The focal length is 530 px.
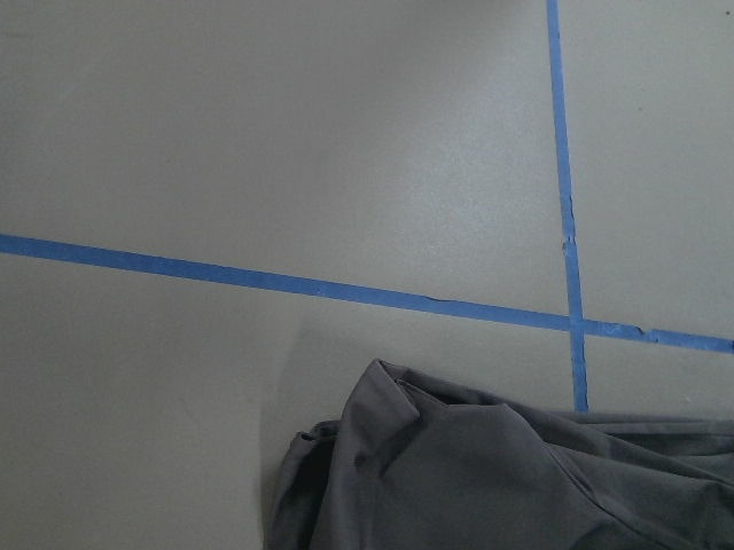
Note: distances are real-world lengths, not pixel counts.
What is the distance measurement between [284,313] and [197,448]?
0.083 meters

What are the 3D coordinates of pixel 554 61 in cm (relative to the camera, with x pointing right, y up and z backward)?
(14.6, 16.9, -41.6)

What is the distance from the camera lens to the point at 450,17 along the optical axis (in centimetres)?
40.3

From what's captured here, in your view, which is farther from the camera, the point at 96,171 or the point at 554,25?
the point at 554,25

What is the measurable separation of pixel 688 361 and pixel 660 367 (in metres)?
0.024

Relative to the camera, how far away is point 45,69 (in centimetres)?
31.4

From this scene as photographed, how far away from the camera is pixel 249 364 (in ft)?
0.945

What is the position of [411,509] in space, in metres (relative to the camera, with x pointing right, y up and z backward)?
(0.023, -0.122, -0.282)

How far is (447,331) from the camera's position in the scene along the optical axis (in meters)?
0.322

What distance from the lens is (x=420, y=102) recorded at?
14.62 inches

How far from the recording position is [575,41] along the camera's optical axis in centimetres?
42.8

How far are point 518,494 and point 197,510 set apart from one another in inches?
6.74

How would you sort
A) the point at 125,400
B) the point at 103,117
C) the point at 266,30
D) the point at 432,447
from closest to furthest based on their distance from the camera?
the point at 125,400 → the point at 432,447 → the point at 103,117 → the point at 266,30

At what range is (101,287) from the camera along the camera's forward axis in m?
0.283

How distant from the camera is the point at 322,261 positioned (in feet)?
1.040

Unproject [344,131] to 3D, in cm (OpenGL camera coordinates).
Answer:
(-1.5, 9.6, -34.9)

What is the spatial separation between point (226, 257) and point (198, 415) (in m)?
0.088

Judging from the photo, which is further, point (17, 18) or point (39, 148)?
point (17, 18)

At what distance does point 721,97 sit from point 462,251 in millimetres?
295

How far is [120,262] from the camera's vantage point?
0.289 metres

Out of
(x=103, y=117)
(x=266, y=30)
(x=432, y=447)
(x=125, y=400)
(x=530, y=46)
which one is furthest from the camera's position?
(x=530, y=46)

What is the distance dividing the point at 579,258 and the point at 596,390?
8.8 centimetres
